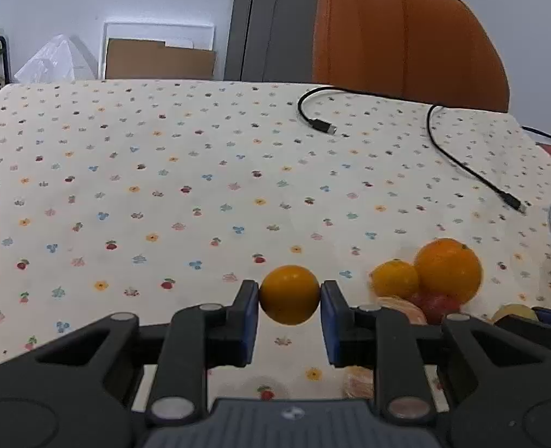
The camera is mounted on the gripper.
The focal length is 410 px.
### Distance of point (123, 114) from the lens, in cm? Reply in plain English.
35.6 centimeters, roughly.

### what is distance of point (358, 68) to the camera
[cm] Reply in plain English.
Approximately 53.3 centimeters.

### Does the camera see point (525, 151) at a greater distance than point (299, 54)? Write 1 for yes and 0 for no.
0

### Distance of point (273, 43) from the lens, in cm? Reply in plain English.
The depth is 153.7 centimeters.

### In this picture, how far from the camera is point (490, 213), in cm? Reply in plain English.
Looks like 31.6 centimeters.

